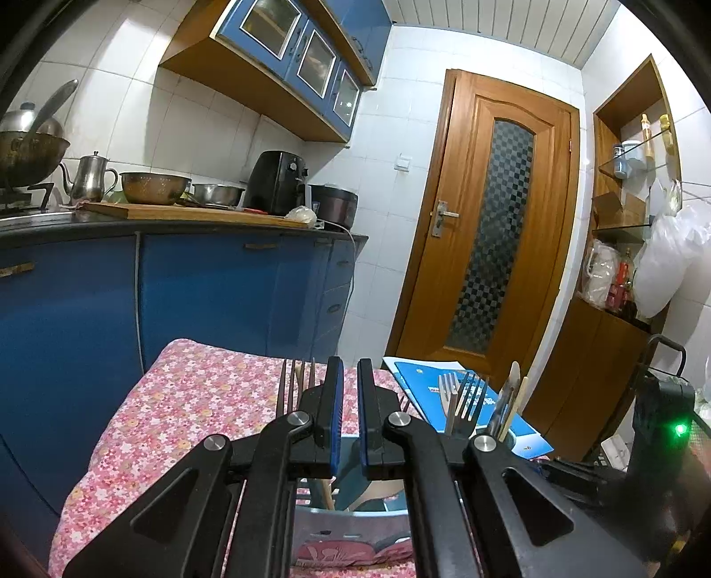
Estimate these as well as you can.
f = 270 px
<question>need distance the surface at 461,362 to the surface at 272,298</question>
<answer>I'd say 1.07 m.</answer>
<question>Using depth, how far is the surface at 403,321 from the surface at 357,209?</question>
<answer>Roughly 0.67 m.</answer>
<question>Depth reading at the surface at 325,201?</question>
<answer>Roughly 1.27 m from the viewpoint.</answer>
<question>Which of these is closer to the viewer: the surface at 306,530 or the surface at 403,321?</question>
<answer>The surface at 306,530.</answer>
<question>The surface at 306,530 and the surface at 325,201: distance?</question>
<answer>About 1.30 m.</answer>
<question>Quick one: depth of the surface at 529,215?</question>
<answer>I'd say 1.17 m.</answer>
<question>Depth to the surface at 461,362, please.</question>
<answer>About 1.39 m.</answer>
